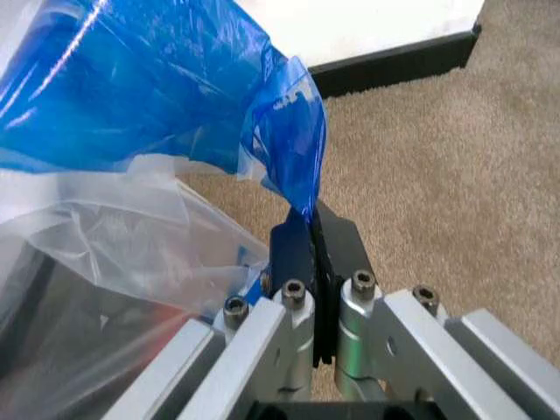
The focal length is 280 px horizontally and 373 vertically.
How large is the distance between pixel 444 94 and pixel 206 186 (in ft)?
1.283

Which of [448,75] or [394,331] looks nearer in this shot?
[394,331]

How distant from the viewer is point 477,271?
338mm

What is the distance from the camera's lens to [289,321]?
7.9 cm

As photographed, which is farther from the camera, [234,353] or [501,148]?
[501,148]

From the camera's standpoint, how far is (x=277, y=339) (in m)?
0.073

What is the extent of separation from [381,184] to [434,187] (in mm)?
72

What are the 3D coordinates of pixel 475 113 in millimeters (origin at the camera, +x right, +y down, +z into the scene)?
(306, -116, 436)

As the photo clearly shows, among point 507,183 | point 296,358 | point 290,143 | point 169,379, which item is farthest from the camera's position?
point 507,183

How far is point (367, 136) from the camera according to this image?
42.8 centimetres

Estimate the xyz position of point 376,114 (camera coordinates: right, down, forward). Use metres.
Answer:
(0.155, -0.117, 0.445)

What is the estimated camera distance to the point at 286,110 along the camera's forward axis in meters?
0.114

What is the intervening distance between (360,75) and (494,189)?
22.3 centimetres

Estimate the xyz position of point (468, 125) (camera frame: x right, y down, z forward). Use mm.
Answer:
(289, -100, 427)

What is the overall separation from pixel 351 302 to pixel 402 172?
35.5 cm

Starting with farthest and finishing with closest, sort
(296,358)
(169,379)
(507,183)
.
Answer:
1. (507,183)
2. (296,358)
3. (169,379)

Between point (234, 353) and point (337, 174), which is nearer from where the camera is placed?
point (234, 353)

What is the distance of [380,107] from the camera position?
45.0 cm

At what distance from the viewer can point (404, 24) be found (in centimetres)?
41.2

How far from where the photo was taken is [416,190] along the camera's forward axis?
1.269 ft

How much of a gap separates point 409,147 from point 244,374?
0.419 metres

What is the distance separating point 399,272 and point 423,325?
0.976 ft

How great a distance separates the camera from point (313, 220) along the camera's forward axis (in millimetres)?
121
